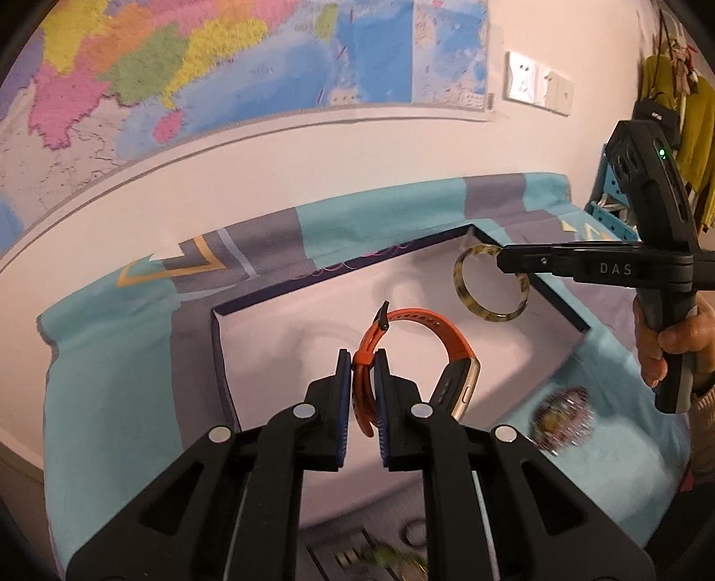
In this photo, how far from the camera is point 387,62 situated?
232 mm

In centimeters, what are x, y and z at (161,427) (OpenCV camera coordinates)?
(-16.3, 11.4, 16.0)

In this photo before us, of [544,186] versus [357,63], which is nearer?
[357,63]

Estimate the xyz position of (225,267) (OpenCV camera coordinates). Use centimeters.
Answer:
(-15.9, -2.4, 29.7)

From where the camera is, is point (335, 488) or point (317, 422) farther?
point (335, 488)

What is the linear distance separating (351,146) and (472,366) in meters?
0.274

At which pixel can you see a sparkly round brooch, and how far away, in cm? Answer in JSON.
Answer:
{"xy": [565, 416], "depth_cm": 15.4}

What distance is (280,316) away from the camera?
0.244 meters

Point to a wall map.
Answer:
(201, 67)

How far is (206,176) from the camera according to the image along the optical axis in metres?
0.241

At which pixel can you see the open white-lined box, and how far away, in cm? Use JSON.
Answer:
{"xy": [286, 340], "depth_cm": 22.7}

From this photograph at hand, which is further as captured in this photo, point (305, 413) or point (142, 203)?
point (142, 203)

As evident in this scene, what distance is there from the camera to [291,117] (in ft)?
0.790

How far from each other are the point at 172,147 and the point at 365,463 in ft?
1.066

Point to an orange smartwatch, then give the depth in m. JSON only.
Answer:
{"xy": [425, 353], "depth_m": 0.217}

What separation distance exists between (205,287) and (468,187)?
1.295 feet

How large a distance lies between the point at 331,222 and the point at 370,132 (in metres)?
0.120

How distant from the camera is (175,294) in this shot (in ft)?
0.917

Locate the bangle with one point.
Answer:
[474, 291]

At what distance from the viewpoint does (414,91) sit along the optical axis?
269mm

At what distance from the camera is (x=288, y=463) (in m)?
0.057

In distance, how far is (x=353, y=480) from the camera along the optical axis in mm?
147
